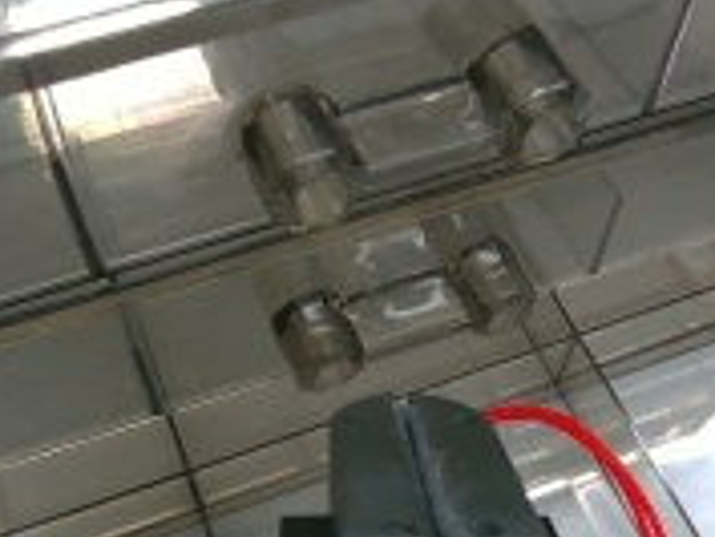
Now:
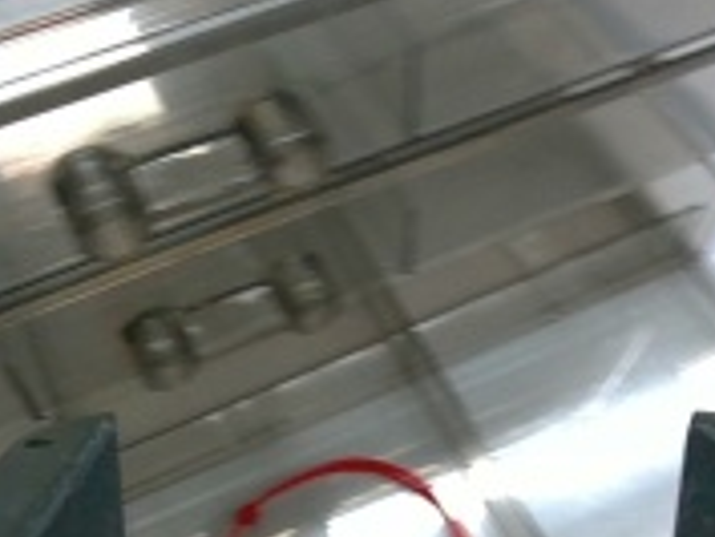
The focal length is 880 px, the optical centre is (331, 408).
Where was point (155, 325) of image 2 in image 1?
[315, 312]
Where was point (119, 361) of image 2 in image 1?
[267, 353]
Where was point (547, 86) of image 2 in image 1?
out of view
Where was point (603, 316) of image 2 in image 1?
out of view
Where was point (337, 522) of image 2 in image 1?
out of view
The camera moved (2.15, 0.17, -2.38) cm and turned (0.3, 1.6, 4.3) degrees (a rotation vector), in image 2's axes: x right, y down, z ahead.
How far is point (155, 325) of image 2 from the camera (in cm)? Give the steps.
Match in image 1: (315, 312)
Lens distortion: small
Without the rotation = (315, 312) rotated by (-0.3, -1.6, -4.3) degrees = (283, 319)
Parallax in x = 283 - 155 = 128 px
Pixels from centre = 283 - 331 = -48 px
Depth = (focal length · move right - pixels from centre · move ahead) / parallax = (880 · 2.15 - (-48) · (-2.38)) / 128 = (1892 - 114.24) / 128 = 1777.76 / 128 = 13.9 cm
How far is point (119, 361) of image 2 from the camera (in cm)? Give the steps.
Match in image 1: (267, 353)
Lens distortion: small
Without the rotation = (267, 353) rotated by (-0.3, -1.6, -4.3) degrees = (239, 363)
Parallax in x = 239 - 119 = 120 px
Pixels from centre = 239 - 331 = -92 px
Depth = (focal length · move right - pixels from centre · move ahead) / parallax = (880 · 2.15 - (-92) · (-2.38)) / 120 = (1892 - 218.96) / 120 = 1673.04 / 120 = 13.9 cm
